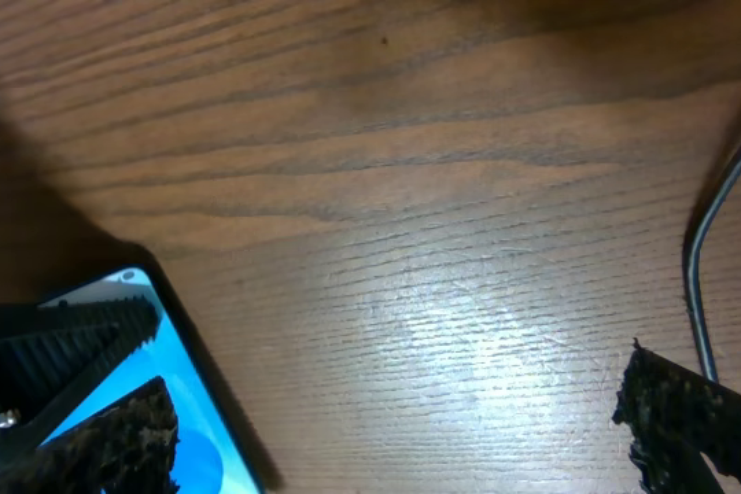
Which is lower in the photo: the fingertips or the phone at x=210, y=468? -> The phone at x=210, y=468.
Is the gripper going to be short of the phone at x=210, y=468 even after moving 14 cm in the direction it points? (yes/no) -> No.
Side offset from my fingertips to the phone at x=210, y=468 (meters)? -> Left by 0.091 m.
